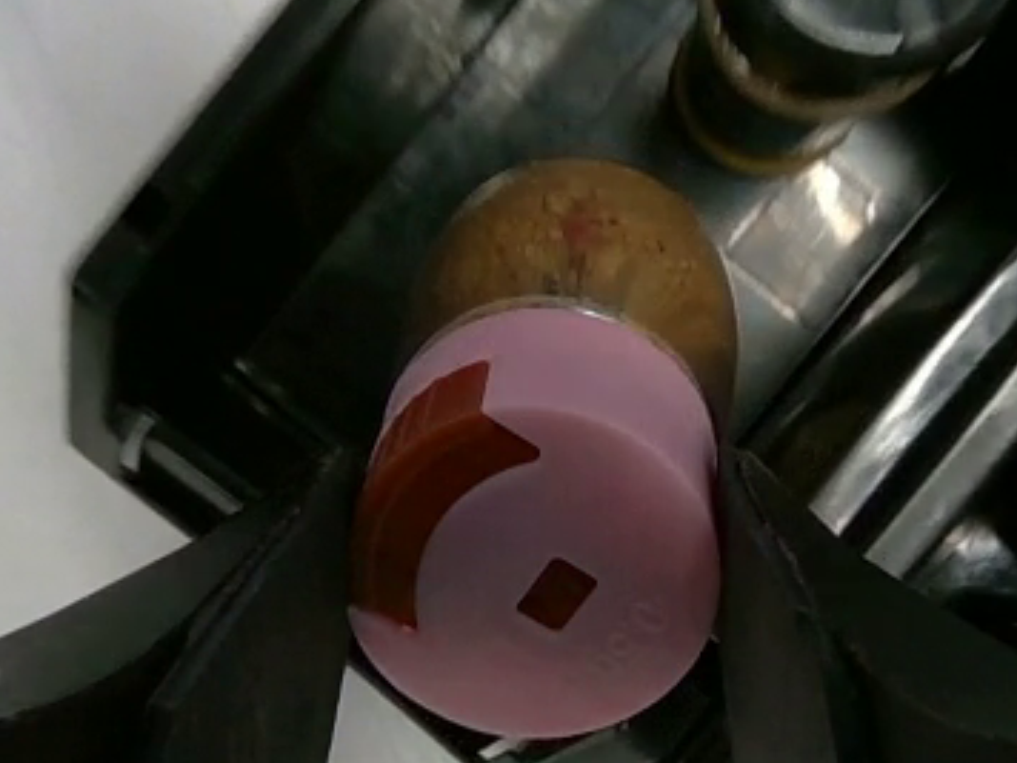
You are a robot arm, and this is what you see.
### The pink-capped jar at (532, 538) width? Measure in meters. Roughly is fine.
0.04 m

